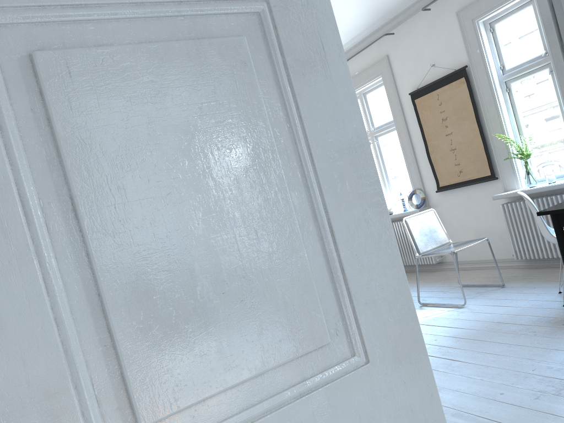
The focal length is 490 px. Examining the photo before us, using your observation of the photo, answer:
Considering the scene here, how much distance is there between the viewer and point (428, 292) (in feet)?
15.7

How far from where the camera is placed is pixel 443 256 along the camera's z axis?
18.3ft

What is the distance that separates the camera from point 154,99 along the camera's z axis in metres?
0.67

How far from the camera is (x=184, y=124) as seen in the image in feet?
2.25

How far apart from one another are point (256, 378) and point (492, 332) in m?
2.96

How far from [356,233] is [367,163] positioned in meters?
0.12

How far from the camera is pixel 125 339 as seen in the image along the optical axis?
62cm

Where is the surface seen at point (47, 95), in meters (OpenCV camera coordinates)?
(-0.29, -0.16, 0.61)

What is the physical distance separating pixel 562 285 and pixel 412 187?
2.31 metres

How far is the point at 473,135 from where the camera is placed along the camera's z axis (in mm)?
4806

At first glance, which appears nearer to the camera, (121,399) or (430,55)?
(121,399)

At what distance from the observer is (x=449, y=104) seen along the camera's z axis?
4.95 m

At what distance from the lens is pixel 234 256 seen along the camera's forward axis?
70 cm

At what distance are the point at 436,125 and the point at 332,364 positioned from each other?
482 cm

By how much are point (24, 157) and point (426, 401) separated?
719 millimetres

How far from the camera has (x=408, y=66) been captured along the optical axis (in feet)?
17.5

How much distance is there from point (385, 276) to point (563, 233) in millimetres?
2345

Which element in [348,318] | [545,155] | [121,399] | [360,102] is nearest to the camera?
[121,399]

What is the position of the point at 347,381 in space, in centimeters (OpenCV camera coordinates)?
(10, 25, 76)

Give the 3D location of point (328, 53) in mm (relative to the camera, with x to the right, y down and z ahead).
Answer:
(78, -281, 821)

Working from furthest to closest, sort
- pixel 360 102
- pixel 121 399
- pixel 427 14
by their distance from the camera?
pixel 360 102 > pixel 427 14 > pixel 121 399

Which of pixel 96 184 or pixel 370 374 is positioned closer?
pixel 96 184

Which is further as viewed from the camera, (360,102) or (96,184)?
(360,102)
